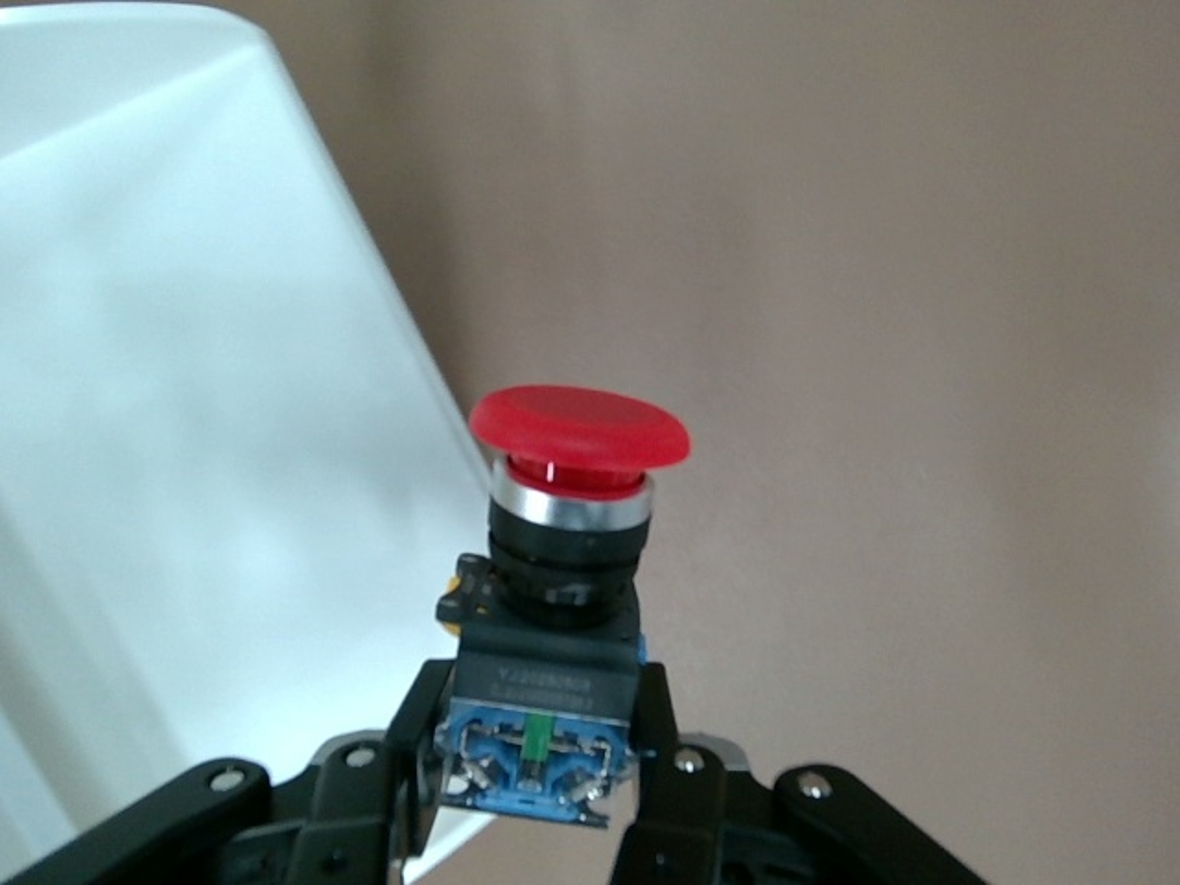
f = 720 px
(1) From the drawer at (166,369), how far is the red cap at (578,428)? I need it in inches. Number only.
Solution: 8.6
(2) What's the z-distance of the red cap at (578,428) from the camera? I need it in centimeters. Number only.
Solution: 12.2
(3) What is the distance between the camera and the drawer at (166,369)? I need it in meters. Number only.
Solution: 0.269
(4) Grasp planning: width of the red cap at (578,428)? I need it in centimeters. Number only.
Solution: 3.9
